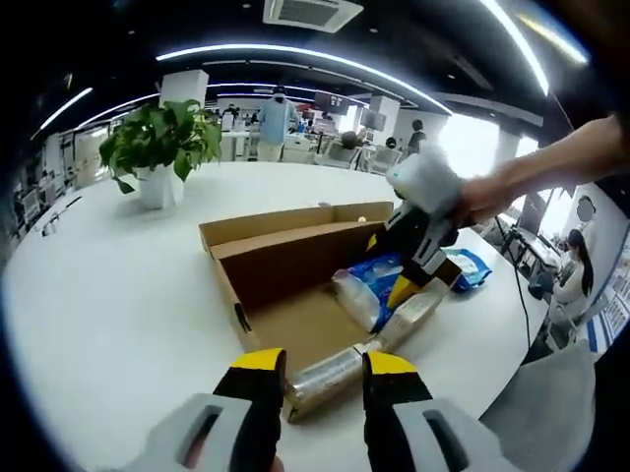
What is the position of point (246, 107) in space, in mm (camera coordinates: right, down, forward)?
(-2114, -4022, 4293)

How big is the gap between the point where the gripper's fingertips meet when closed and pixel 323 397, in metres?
0.10

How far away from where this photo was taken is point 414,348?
244 millimetres

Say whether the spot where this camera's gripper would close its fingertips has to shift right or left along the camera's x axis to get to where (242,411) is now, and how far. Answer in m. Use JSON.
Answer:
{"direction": "left", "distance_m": 0.023}

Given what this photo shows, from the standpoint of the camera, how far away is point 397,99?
3.90m

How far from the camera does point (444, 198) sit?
0.20 meters

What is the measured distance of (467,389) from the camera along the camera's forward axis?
7.40 inches

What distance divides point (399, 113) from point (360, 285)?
6133 millimetres

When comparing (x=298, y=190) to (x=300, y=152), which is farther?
(x=300, y=152)

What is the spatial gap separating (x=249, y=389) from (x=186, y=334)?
20.2cm

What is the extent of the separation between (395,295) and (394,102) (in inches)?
222.13

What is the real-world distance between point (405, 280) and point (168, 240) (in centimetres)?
42.5

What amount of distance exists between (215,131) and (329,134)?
2.70 meters

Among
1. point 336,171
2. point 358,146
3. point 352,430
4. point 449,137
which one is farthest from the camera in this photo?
point 449,137

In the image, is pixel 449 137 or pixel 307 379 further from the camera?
pixel 449 137

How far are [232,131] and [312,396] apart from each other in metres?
5.14

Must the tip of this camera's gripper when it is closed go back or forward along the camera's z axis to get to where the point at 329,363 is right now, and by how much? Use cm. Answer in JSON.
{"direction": "forward", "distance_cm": 6.0}

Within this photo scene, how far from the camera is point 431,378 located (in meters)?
0.21

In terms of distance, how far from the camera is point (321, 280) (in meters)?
0.31

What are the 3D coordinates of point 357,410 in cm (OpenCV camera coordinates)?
(3.5, 16.1, 16.9)

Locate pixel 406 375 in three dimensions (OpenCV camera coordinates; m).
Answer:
(0.037, 0.054, 0.077)

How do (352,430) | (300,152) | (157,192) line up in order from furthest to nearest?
(300,152) > (157,192) > (352,430)

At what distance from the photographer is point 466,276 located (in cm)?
35.1

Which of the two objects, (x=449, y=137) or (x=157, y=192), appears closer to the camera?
(x=157, y=192)

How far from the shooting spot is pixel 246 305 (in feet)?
0.80

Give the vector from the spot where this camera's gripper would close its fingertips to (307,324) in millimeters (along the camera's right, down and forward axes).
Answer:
(-18, 36, 127)

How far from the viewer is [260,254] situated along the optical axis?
21.9 centimetres
